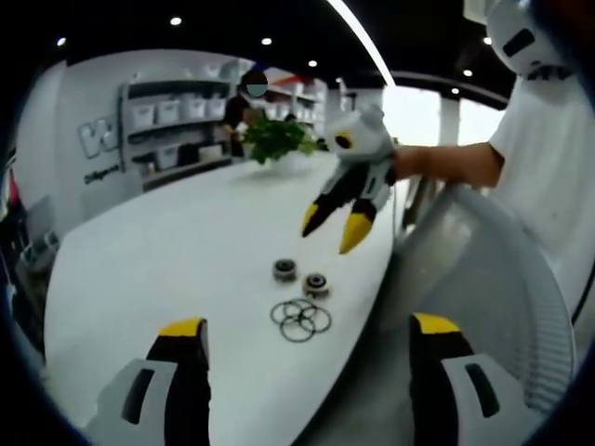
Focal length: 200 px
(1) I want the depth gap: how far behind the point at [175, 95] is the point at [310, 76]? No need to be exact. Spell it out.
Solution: six feet
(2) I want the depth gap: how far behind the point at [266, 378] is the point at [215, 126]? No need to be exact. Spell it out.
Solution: seven feet
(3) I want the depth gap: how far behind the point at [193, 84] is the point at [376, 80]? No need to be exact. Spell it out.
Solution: seven feet
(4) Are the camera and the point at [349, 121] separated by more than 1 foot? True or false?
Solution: false
